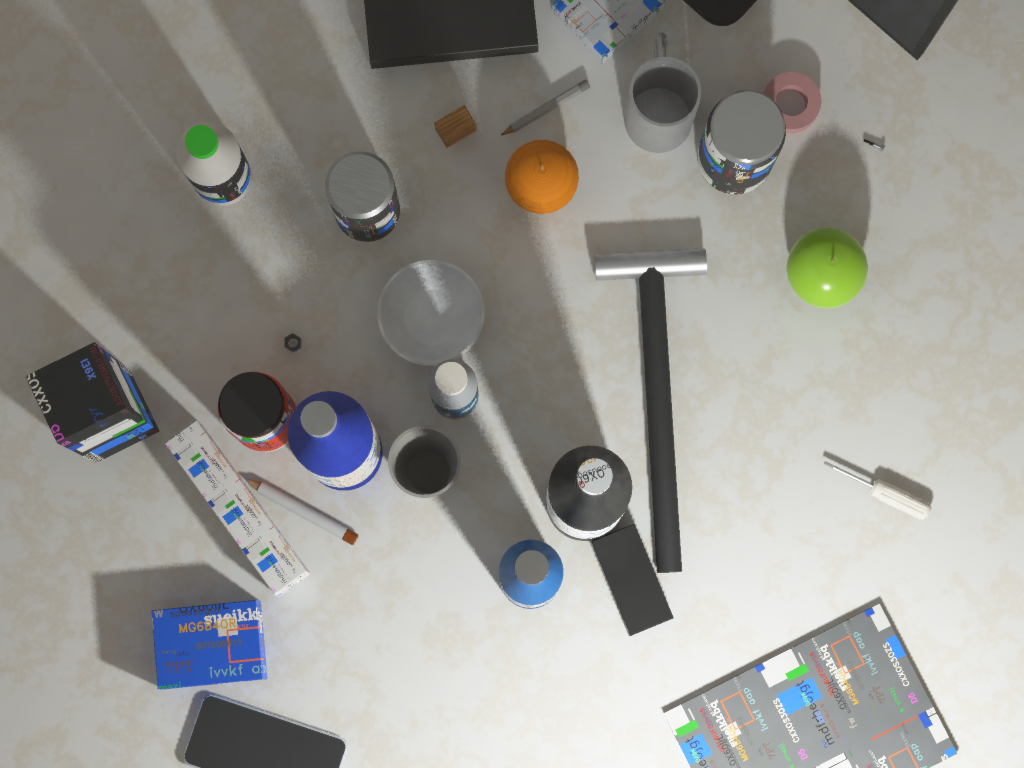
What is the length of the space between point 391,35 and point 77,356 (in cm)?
47.4

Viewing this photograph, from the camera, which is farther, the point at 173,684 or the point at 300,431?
the point at 173,684

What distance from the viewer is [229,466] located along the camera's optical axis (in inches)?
86.11

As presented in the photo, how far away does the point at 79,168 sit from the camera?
7.459 ft

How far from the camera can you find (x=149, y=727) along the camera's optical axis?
220.2 centimetres

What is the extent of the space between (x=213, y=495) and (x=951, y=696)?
746mm

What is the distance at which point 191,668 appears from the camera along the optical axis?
7.102ft

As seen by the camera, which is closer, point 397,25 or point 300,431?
point 300,431

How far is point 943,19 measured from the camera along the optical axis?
80.59 inches

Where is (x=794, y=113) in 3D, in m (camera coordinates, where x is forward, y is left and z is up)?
(2.279, -0.286, 0.273)

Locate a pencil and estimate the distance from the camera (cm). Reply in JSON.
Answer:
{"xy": [547, 107], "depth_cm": 227.1}

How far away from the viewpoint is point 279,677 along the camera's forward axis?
2.208 m

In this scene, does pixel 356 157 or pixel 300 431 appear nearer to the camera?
pixel 300 431

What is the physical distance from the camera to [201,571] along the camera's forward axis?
7.288 feet

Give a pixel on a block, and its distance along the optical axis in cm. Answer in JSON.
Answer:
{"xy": [455, 126], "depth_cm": 224.5}

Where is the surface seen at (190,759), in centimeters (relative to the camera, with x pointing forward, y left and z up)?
(219.0, 31.2, -36.5)

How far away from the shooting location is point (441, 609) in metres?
2.216

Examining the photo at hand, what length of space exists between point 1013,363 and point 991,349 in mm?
26

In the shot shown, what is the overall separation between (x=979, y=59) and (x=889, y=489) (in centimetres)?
45.1
